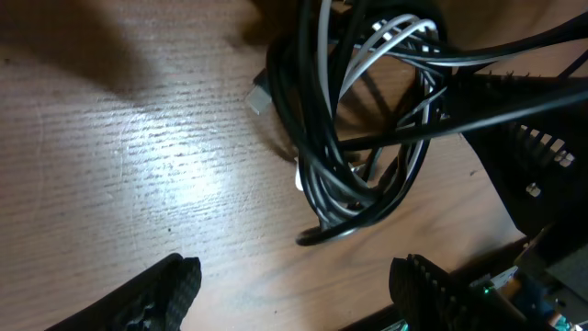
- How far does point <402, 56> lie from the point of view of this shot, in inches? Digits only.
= 5.4
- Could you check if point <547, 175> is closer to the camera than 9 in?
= Yes.
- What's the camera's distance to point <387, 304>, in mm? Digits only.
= 393
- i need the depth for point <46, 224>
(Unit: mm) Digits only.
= 125
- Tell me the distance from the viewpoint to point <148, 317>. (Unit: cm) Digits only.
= 7.3
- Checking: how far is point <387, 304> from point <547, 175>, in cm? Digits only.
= 32.4
